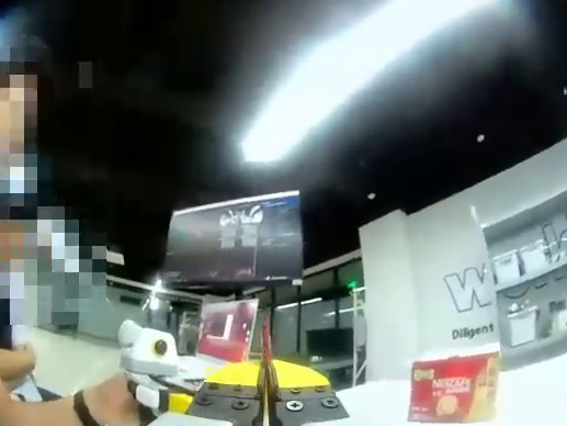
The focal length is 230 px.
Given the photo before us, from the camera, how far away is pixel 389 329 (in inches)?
87.42

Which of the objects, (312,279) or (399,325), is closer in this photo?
(399,325)

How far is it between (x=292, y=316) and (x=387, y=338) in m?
2.454

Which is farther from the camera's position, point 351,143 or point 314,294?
point 314,294

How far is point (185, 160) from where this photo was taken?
2228mm

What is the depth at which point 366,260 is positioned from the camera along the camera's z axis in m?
2.845

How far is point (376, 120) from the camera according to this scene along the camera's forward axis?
1822 millimetres

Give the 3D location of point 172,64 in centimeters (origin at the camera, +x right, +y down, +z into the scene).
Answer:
(-81.2, -121.0, 139.2)

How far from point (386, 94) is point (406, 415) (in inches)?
79.42

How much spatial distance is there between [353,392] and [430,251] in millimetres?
2233

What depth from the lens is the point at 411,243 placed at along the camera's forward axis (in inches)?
103.21

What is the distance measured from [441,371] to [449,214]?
103.22 inches

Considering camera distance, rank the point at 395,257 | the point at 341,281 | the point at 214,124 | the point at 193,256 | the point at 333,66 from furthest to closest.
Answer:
the point at 341,281 → the point at 395,257 → the point at 214,124 → the point at 333,66 → the point at 193,256

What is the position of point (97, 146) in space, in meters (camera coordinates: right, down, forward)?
(-1.988, -0.836, 1.865)

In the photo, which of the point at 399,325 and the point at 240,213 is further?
the point at 399,325

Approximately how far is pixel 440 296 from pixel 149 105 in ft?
11.550

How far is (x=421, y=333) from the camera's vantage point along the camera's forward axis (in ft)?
6.712

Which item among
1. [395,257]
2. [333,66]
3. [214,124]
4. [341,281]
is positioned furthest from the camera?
[341,281]

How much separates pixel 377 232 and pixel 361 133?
143.9cm

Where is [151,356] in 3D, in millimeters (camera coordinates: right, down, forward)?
(-167, 177, 218)

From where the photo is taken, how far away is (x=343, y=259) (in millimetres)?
3838

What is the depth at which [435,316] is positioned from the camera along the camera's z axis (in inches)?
79.18

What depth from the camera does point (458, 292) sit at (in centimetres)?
191.6
